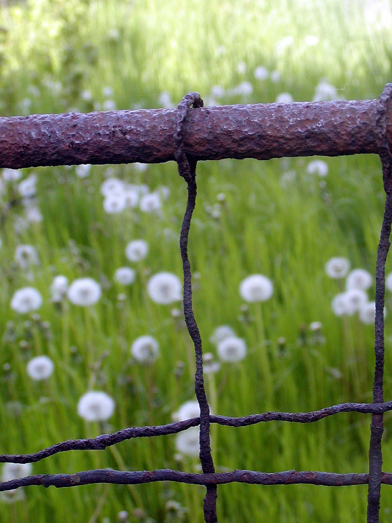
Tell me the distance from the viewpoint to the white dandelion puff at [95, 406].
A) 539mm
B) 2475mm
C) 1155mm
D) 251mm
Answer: C
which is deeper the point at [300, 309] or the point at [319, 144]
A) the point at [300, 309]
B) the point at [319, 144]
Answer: A
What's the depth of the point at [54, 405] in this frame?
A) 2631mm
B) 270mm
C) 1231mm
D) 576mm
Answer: C
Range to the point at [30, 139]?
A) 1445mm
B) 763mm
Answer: B
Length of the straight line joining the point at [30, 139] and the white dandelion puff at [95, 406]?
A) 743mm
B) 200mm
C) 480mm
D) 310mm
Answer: C
